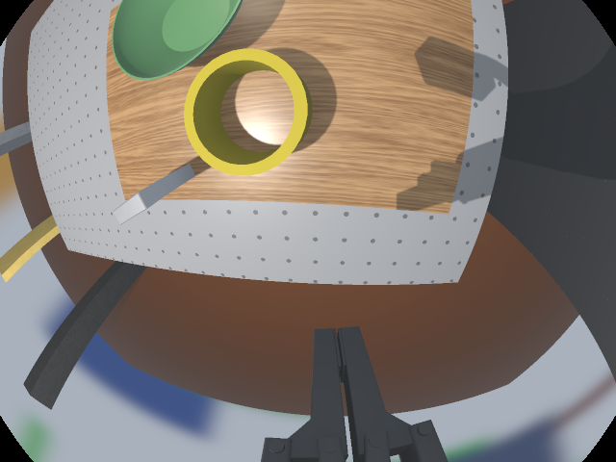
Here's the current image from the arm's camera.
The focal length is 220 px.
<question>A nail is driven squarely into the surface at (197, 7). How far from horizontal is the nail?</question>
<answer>approx. 90°</answer>
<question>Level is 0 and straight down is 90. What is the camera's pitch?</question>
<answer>approx. 59°</answer>
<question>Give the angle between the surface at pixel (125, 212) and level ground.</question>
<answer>approx. 0°</answer>
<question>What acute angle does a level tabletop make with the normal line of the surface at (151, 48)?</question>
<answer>approx. 41°</answer>
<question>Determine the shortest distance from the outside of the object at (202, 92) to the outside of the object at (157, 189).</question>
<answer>approx. 4.5 centimeters</answer>
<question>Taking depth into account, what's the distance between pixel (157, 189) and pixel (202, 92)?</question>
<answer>approx. 8.6 centimeters</answer>
